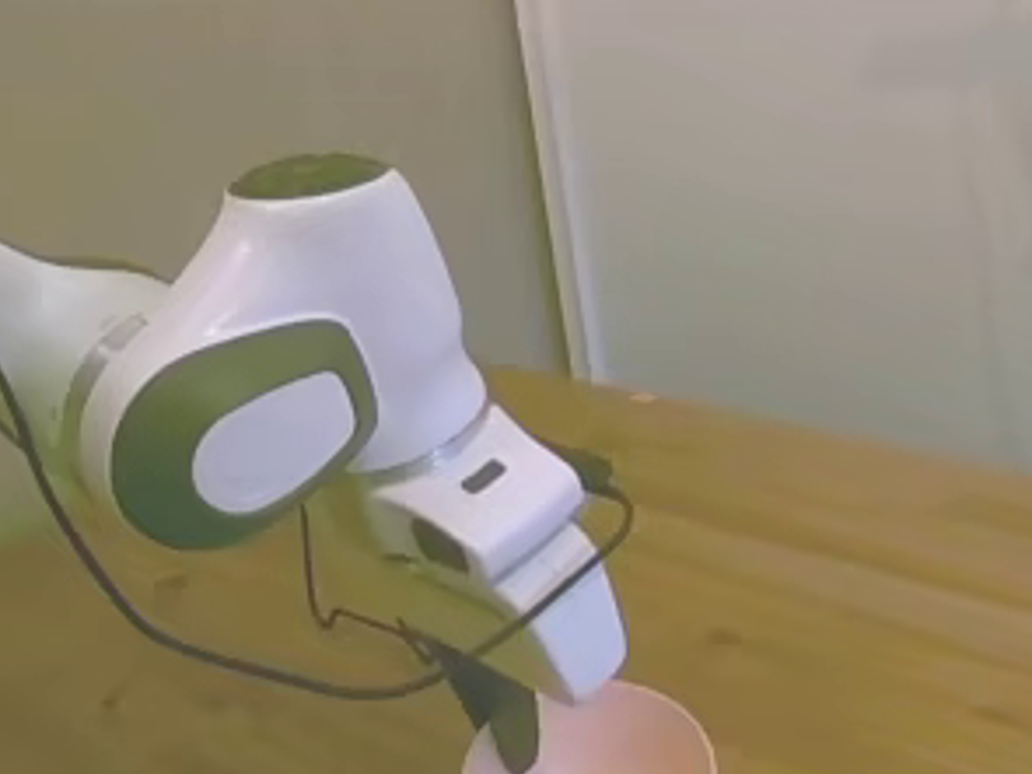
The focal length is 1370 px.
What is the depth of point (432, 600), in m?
0.665
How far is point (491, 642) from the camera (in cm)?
64.0
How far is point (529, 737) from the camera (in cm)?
71.6
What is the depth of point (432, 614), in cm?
67.3
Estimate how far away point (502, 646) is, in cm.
63.4
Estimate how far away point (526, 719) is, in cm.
71.0
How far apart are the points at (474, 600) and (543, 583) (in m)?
0.056
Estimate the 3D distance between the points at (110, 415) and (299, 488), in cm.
7.8
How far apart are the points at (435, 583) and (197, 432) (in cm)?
18.1
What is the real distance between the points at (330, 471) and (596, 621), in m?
0.142
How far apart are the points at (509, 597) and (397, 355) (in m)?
0.115
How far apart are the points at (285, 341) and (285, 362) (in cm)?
1.0
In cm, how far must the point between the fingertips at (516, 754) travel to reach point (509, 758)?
1.9
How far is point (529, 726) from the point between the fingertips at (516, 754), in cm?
2.4
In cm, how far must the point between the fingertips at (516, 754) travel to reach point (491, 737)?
2.5
